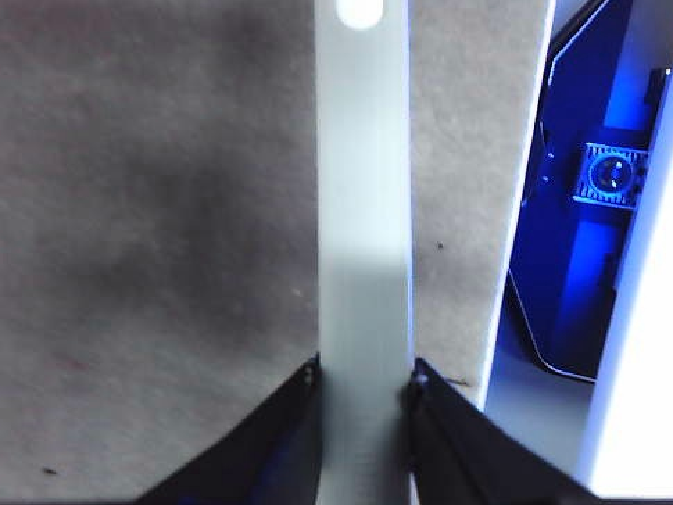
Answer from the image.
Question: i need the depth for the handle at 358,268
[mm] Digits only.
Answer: 117

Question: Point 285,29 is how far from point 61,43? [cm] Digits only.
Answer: 8.3

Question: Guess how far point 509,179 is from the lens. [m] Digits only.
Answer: 0.207

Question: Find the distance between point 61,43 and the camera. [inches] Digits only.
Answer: 9.2

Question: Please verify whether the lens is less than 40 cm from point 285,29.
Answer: Yes

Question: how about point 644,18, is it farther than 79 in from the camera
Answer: No

